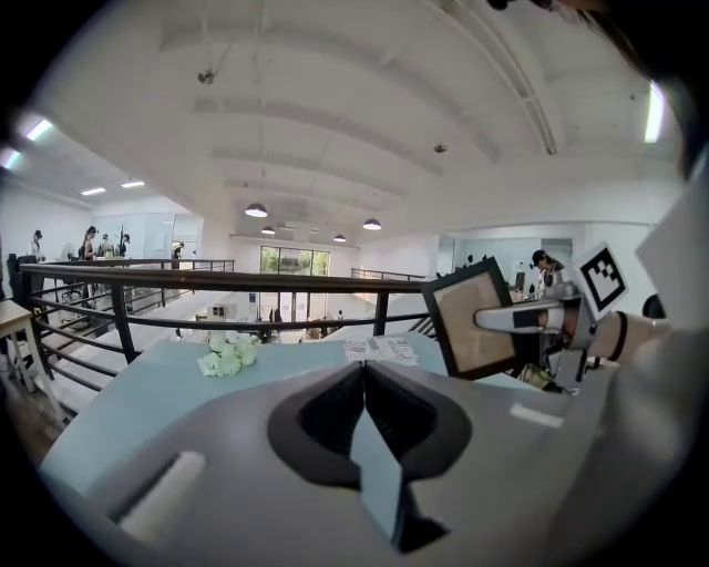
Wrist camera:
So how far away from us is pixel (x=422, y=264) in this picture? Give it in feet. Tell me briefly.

Close to 16.7ft.

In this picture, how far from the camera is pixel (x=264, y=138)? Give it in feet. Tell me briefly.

8.7ft, roughly.

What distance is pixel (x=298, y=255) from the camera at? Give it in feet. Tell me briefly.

It's 21.3ft away.

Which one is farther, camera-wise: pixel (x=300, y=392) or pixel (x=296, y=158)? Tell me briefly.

Pixel (x=296, y=158), it's more distant.

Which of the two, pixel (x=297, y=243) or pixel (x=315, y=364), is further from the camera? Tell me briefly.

The farther one is pixel (x=297, y=243).

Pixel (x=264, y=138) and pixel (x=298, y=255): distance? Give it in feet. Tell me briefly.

Best guess: 14.3ft.

